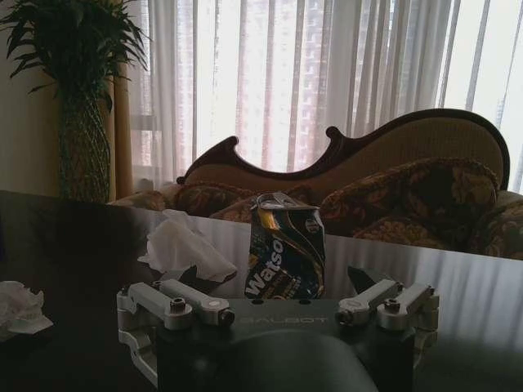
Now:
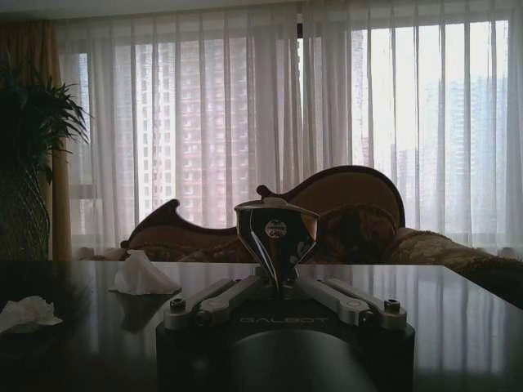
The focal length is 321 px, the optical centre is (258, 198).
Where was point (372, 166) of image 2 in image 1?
[472, 110]
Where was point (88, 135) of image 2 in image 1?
[147, 62]
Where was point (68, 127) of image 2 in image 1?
[126, 51]
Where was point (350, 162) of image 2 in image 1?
[442, 105]
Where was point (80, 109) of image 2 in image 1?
[139, 30]
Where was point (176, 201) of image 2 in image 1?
[235, 138]
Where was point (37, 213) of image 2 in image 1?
[98, 142]
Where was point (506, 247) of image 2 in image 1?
out of view
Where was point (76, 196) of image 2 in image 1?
[136, 127]
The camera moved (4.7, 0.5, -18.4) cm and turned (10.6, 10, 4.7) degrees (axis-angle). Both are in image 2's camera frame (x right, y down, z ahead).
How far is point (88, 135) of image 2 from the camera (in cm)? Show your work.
Same point in image 1: (147, 62)
Lens distortion: small
Without the rotation = (147, 62) rotated by (-10.6, -10, -4.7) degrees = (79, 132)
Shift in x = 79 - 88 = -9 px, too small to triangulate
Depth ~ 261.1 cm
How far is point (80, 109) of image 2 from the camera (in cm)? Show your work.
Same point in image 1: (139, 30)
Lens distortion: small
Without the rotation = (139, 30) rotated by (-10.6, -10, -4.7) degrees = (71, 101)
Shift in x = 71 - 80 = -9 px, too small to triangulate
Depth ~ 205.7 cm
